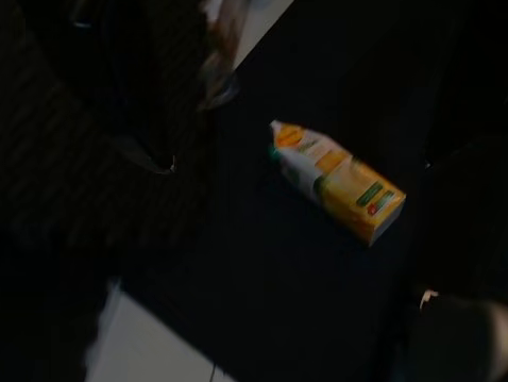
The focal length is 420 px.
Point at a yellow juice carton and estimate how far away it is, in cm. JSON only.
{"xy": [331, 177], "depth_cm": 59.7}
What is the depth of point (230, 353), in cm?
59.3
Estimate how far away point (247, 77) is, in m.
0.787
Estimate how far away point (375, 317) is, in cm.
58.4
